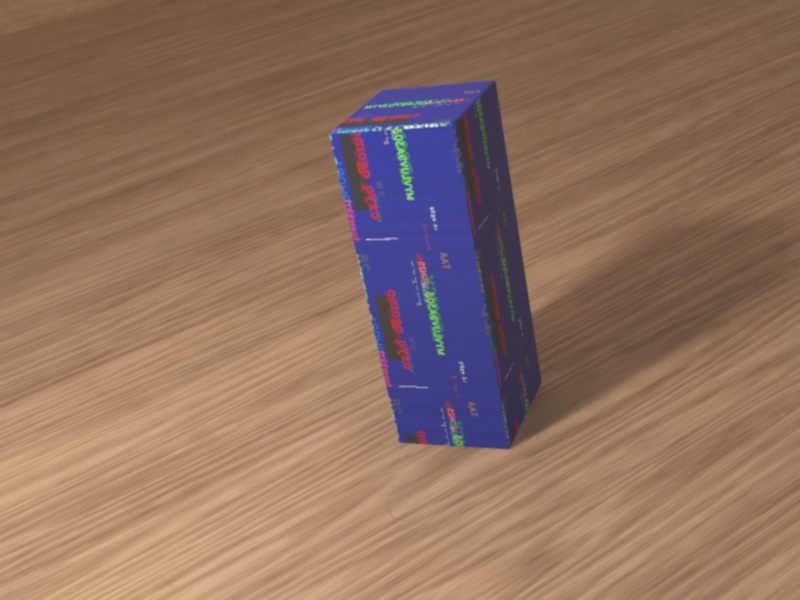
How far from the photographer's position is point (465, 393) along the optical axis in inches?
23.39

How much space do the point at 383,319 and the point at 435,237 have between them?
0.207 feet

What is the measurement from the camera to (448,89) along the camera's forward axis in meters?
0.579

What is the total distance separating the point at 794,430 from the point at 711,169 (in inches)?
15.88

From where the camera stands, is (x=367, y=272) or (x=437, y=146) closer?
(x=437, y=146)

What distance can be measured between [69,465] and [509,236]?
1.036 feet

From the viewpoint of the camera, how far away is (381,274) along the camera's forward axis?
57.7cm

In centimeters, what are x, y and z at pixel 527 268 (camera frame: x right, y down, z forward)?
(9.7, -2.4, 81.3)

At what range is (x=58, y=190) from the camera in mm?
1250

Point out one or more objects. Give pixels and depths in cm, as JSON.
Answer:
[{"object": "box", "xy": [441, 261], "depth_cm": 55.9}]

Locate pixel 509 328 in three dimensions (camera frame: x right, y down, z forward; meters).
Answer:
(0.062, 0.016, 0.601)

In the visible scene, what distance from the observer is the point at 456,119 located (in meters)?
0.526

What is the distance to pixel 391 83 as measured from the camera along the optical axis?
1.407 m

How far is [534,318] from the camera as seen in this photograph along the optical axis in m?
0.738

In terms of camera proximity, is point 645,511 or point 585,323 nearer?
point 645,511

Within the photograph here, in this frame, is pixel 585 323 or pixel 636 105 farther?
pixel 636 105

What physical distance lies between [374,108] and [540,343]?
21.5 centimetres

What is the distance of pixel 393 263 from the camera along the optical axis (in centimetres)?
57.1
